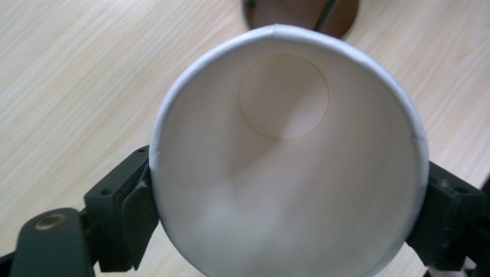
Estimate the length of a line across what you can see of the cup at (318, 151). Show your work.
Actual size ≈ 7.6 cm
Edge pixels: (150, 151), (427, 151)
Size in the image = 427 − 150 = 277 px
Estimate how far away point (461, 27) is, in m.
0.230
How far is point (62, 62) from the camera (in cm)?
23.0
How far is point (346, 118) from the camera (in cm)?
9.8
